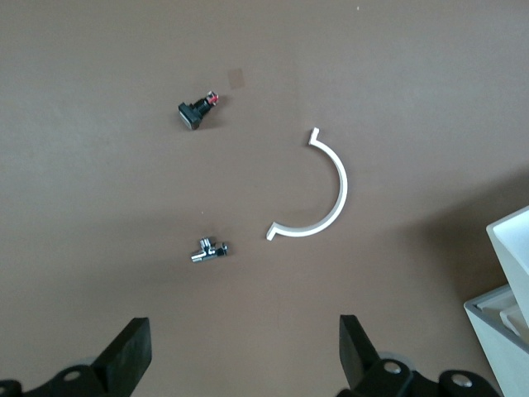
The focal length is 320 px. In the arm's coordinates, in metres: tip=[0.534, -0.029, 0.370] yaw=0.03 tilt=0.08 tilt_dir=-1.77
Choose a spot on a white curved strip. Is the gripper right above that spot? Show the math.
White curved strip: pixel (276, 229)
Spot straight below the gripper: (265, 201)
Error right in the image ≈ 0.018 m
Error up in the image ≈ -0.043 m
Image right, in the arm's axes = (cos(yaw), sin(yaw)) = (cos(0.03), sin(0.03)) = (1.000, 0.030)
Image up, in the arm's axes = (-sin(yaw), cos(yaw)) = (-0.030, 1.000)
Move = error right * image right + error up * image up = 0.018 * (1.000, 0.030) + (-0.043) * (-0.030, 1.000) = (0.019, -0.042) m
Goal = tip + move = (0.534, -0.029) + (0.019, -0.042) = (0.553, -0.071) m
Length of the move = sqrt(0.019^2 + (-0.042)^2) = 0.046 m
Lined up (within 0.02 m)? 0.046 >= 0.02, so no
